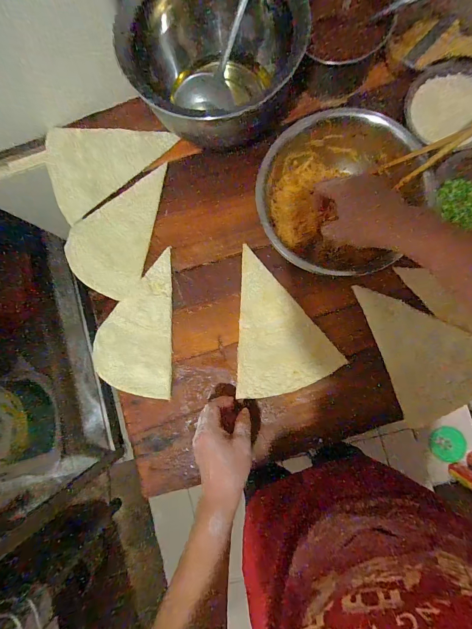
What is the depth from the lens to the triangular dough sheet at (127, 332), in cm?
52.3
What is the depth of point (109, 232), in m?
0.531
